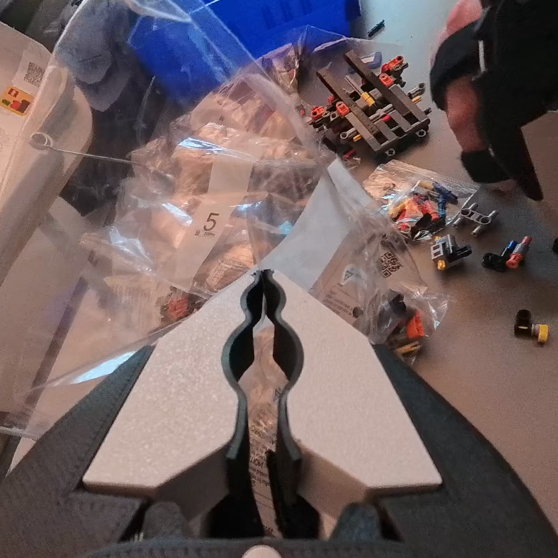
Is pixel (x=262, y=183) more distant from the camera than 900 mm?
No.

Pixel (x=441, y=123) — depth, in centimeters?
About 37.1 cm.

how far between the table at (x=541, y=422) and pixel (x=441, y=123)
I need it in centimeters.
About 27.7 cm.

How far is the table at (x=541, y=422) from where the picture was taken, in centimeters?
About 21.1 cm.

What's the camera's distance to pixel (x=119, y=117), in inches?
About 20.7 in.

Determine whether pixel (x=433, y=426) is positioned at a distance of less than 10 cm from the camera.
Yes.

